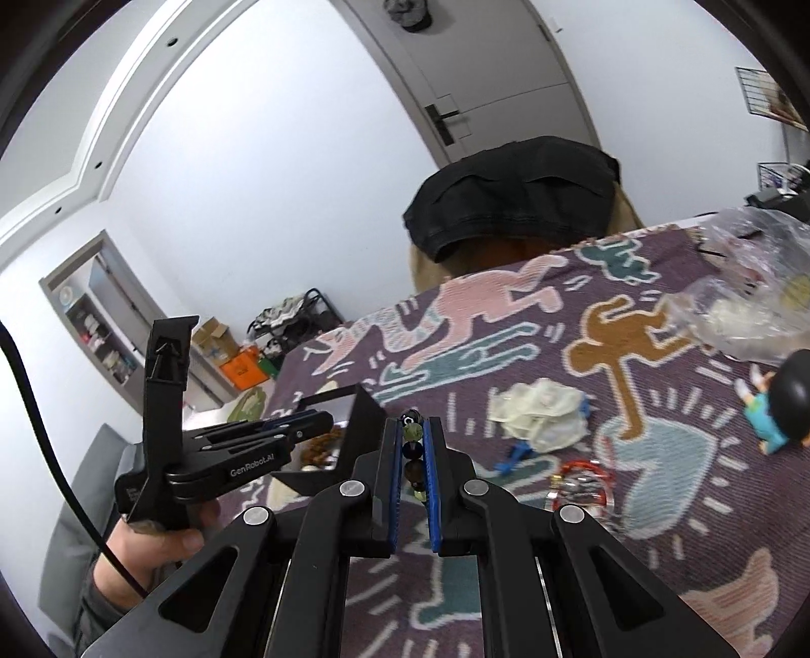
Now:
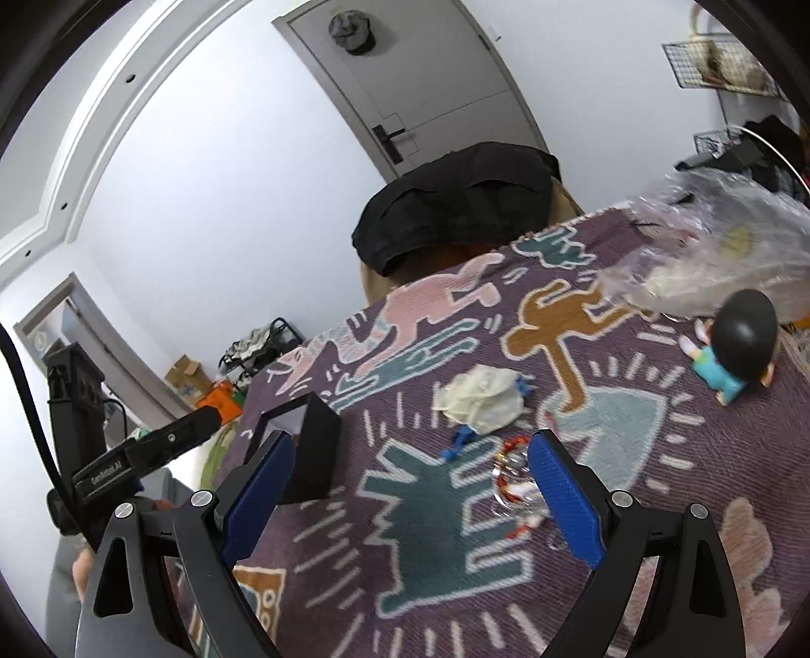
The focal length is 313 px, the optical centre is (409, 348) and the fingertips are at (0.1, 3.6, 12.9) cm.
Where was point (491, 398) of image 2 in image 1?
[556, 417]
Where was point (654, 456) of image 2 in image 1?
[699, 497]
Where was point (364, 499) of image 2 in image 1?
[408, 504]
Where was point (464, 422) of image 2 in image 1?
[523, 438]
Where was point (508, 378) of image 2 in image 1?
[573, 399]
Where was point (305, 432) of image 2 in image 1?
[350, 426]
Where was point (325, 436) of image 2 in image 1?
[370, 430]
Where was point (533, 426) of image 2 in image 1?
[591, 450]
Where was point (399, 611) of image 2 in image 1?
[435, 623]
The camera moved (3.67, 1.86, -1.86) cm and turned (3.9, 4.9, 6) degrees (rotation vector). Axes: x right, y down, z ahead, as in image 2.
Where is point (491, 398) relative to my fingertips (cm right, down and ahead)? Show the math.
Match in image 1: (556, 417)
Lens distortion: too large to triangulate
Estimated depth ≈ 26.1 cm
Right of the camera ≈ 7.1 cm
Down from the camera ≈ 4.3 cm
From the fingertips = (right, down, depth) - fingertips = (7.1, 4.3, 26.1) - (0.1, 3.6, 12.9) = (7.0, 0.7, 13.2) cm
If I closed now, would that point be between the fingertips? no
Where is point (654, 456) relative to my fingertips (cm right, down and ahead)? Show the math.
Match in image 1: (699, 497)
Lens distortion: too large to triangulate
Estimated depth ≈ 16.5 cm
Right of the camera ≈ 17.8 cm
Down from the camera ≈ 7.9 cm
From the fingertips = (right, down, depth) - fingertips = (17.8, 7.9, 16.5) - (0.1, 3.6, 12.9) = (17.7, 4.3, 3.6) cm
If I closed now, would that point be between the fingertips? no
